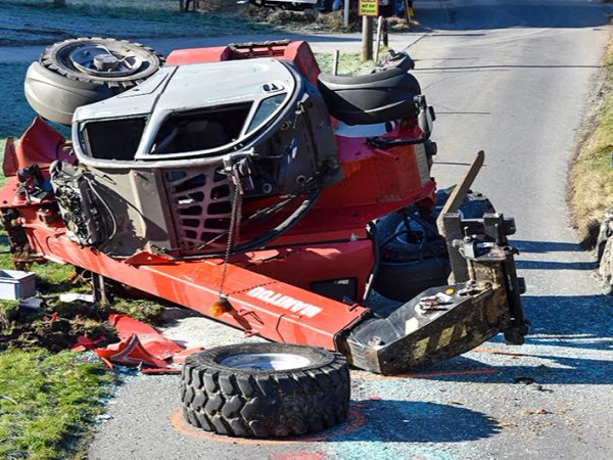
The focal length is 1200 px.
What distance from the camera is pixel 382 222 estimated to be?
36.6 ft

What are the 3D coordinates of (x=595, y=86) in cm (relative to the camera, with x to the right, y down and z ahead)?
(573, -285, 2393)

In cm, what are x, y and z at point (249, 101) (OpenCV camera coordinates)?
(-46, -103, 964)

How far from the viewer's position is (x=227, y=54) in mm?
11244

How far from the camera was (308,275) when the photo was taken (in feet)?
32.4

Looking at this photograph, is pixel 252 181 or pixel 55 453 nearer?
pixel 55 453

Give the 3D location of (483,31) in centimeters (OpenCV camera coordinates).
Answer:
(512, -574, 3477)

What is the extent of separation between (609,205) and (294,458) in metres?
7.45

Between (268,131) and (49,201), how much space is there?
2811mm

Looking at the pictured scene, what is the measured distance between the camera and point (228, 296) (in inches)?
360

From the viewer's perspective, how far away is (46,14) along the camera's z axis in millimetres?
36241

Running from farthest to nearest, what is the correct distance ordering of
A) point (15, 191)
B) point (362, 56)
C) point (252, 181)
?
point (362, 56)
point (15, 191)
point (252, 181)

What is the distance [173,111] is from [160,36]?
2387 cm

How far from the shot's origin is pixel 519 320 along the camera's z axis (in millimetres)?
8452

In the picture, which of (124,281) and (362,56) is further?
(362,56)

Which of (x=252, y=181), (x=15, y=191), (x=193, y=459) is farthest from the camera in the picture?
(x=15, y=191)

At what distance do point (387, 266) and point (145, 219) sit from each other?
7.25ft

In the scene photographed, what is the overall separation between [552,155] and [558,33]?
51.3 ft

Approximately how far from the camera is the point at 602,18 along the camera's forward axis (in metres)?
36.1

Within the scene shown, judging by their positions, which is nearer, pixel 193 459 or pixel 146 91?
pixel 193 459

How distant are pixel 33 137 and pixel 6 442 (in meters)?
5.37

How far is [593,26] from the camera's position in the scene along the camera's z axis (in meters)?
34.4

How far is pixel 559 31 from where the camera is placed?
1322 inches
